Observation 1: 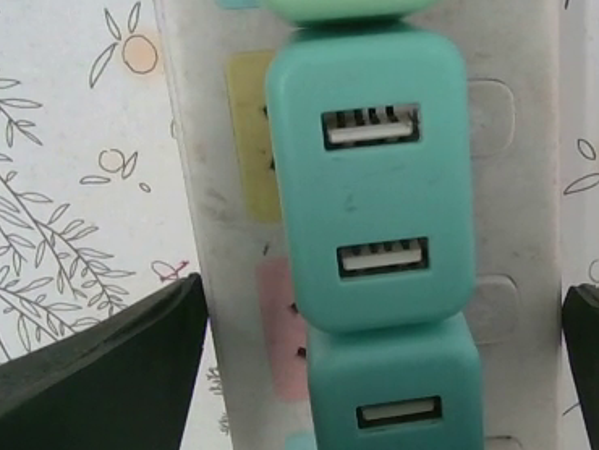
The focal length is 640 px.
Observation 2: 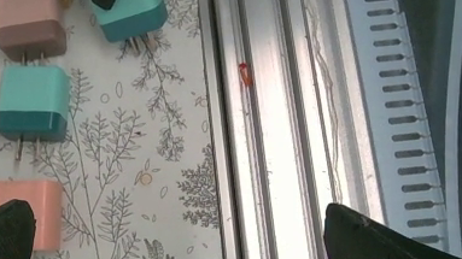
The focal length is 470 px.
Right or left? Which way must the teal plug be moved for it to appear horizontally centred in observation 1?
left
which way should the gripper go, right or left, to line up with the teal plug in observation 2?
left
